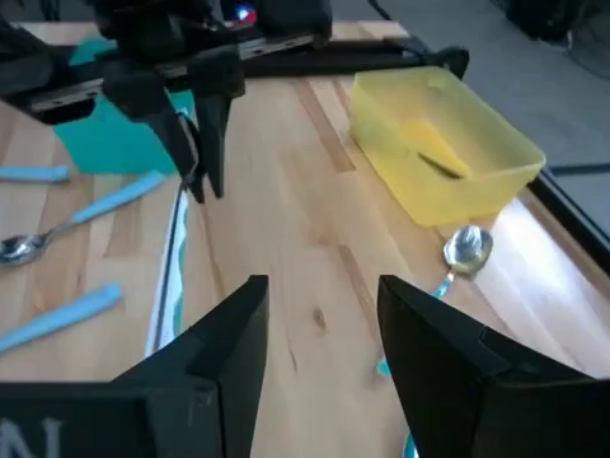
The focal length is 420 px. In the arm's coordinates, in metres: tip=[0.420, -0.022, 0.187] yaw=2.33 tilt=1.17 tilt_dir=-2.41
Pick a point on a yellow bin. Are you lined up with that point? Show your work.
Yellow bin: pixel (447, 145)
Spot straight below the gripper: below the picture
Gap right in the picture ≈ 0.184 m
Gap up in the picture ≈ 0.359 m
Picture right, in the arm's axes = (cos(yaw), sin(yaw)) = (cos(2.33), sin(2.33)) = (-0.688, 0.725)
Picture up, in the arm's axes = (-sin(yaw), cos(yaw)) = (-0.725, -0.688)
Move = gap right * picture right + gap up * picture up = 0.184 * (-0.688, 0.725) + 0.359 * (-0.725, -0.688) = (-0.387, -0.114) m
Goal = tip + move = (0.420, -0.022) + (-0.387, -0.114) = (0.033, -0.136) m
Distance to move = sqrt((-0.387)^2 + (-0.114)^2) = 0.403 m
Lined up (within 0.02 m)? 0.403 >= 0.02, so no
